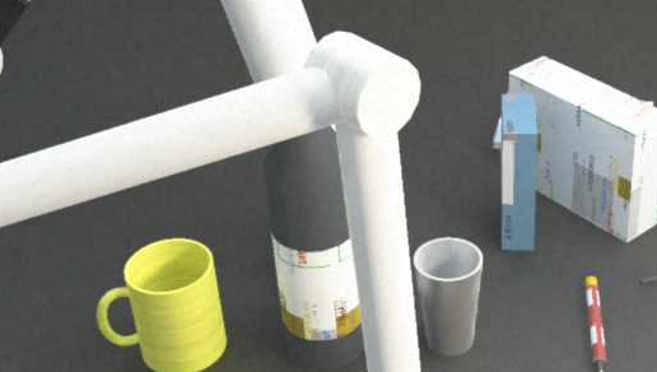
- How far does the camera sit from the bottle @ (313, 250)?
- 1.08 metres
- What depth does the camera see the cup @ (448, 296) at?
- 1.11 metres
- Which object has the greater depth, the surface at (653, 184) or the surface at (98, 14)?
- The surface at (98, 14)
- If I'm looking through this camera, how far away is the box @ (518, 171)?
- 1.24 metres
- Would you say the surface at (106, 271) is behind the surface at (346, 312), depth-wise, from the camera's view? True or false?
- True
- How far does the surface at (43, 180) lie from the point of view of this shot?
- 0.78 metres
